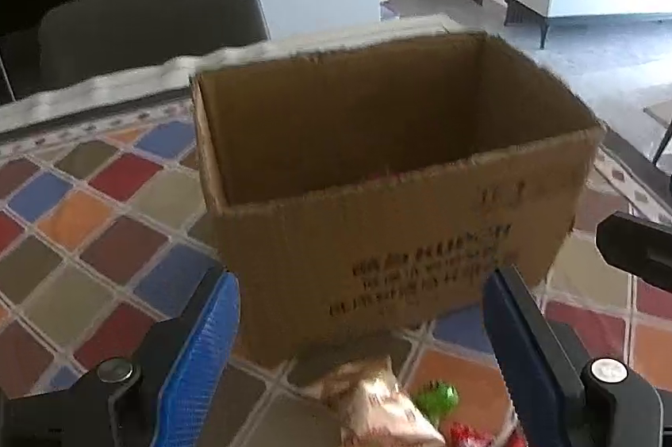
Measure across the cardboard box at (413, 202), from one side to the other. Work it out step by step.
True span ≈ 19.9 cm
Opposite edges: (372, 46), (443, 312)
Apparent span = √((443 − 372)² + (312 − 46)²) = 275 px
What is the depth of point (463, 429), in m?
0.261
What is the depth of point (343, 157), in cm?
40.1
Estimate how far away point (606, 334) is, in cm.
31.5
